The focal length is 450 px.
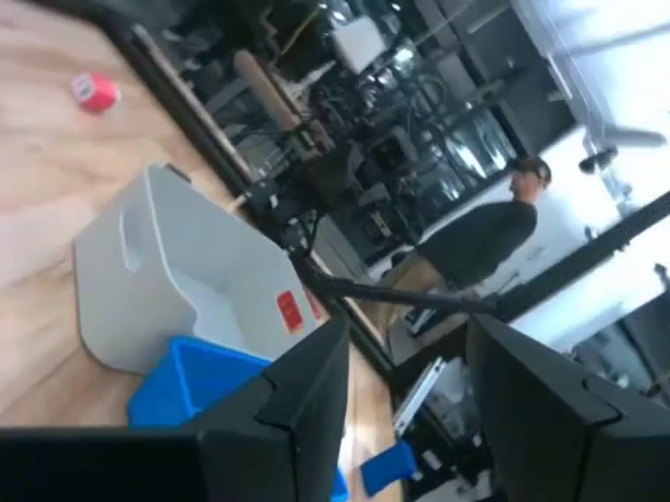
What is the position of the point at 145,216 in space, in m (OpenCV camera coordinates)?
(-0.124, -0.023, 0.309)

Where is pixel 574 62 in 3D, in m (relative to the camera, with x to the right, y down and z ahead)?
(1.857, -1.469, 3.351)

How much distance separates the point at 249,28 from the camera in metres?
3.789

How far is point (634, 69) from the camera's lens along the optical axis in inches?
109.57

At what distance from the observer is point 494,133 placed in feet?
11.624

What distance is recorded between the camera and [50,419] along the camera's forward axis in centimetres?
25.7

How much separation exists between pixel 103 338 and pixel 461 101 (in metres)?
3.833

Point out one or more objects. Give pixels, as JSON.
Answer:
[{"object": "person", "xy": [483, 239]}]

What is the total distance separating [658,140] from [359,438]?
10.780 ft

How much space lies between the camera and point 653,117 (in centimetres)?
283.7

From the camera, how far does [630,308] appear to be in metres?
3.404

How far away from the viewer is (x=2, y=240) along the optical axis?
30.4 centimetres

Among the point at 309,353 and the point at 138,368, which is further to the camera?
the point at 138,368

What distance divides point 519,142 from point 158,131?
3.559 metres

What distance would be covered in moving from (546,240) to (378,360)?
321.0 cm

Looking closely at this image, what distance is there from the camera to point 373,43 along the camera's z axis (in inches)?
93.62

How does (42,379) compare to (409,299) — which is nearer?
(42,379)

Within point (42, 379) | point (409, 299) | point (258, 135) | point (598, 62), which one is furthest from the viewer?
point (598, 62)
